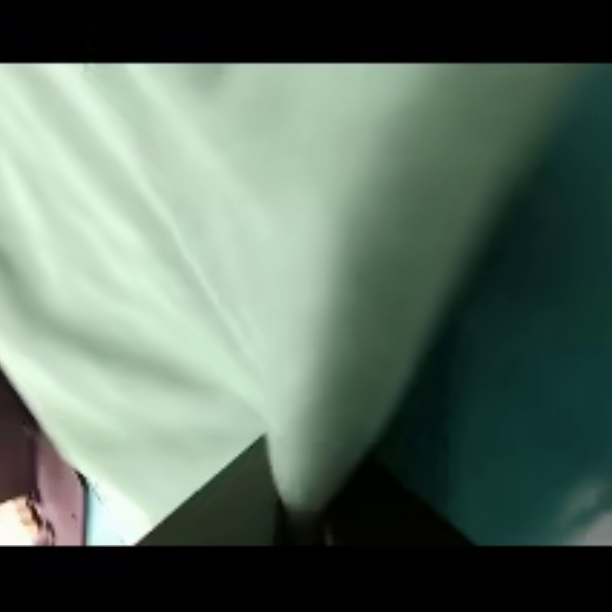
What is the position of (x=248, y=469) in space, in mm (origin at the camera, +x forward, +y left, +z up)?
(132, 12, -33)

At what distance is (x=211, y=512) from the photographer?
11.3cm

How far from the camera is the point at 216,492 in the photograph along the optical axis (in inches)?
4.76

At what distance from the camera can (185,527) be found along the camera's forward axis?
0.351 ft

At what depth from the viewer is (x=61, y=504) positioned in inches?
20.41

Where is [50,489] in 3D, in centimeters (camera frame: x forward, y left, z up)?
(53.3, 21.3, -15.4)

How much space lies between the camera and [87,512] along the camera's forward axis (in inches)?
18.83

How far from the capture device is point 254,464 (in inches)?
5.33

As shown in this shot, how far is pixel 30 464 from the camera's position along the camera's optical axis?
0.540 m

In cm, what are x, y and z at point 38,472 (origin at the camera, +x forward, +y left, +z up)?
(54.5, 22.8, -14.2)

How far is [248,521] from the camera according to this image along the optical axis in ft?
0.360

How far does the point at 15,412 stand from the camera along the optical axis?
518mm
